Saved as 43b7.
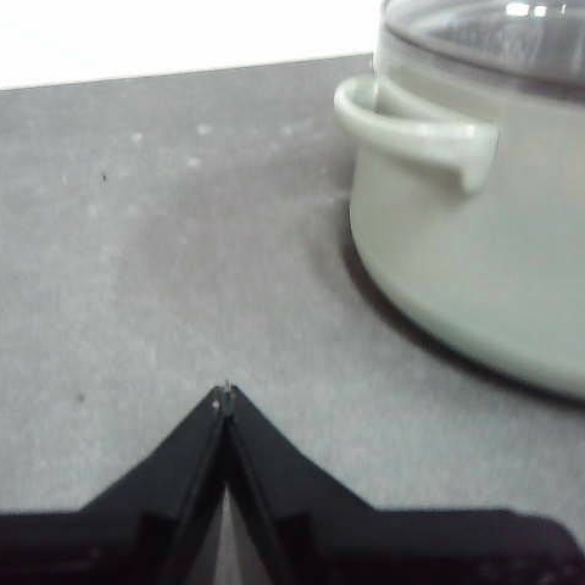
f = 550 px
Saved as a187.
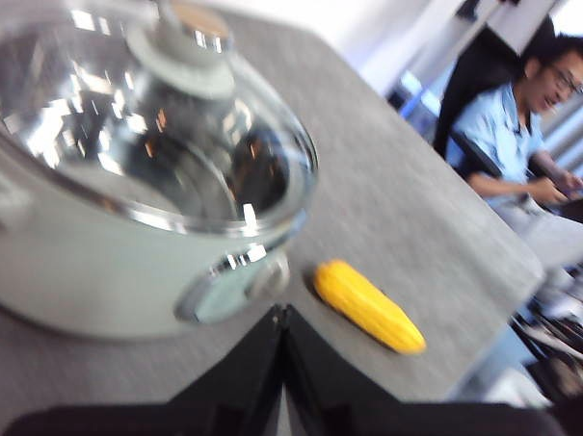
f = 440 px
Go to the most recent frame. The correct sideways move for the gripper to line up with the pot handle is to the left.
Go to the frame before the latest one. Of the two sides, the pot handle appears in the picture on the right.
